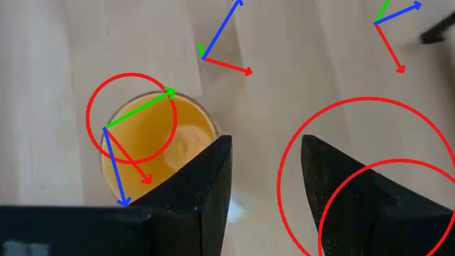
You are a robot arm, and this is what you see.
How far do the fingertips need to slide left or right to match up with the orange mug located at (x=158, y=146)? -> 79 millimetres left, roughly.
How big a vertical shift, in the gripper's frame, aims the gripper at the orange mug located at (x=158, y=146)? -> 73 millimetres down in the wrist view.
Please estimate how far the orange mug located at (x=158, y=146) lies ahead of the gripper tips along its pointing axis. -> 126 millimetres in the pointing direction.
